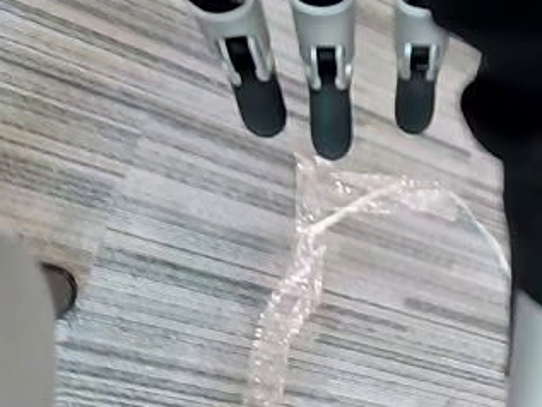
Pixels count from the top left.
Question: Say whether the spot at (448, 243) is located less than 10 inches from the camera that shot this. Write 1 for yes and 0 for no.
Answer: 0

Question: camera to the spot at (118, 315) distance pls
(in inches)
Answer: About 22.1 inches

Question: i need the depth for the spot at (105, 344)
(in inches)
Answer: About 21.9 inches

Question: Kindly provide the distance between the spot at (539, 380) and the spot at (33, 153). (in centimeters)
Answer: About 57.4 centimeters

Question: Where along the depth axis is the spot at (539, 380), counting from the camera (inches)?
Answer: About 2.6 inches

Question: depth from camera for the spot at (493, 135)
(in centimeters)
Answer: About 5.7 centimeters

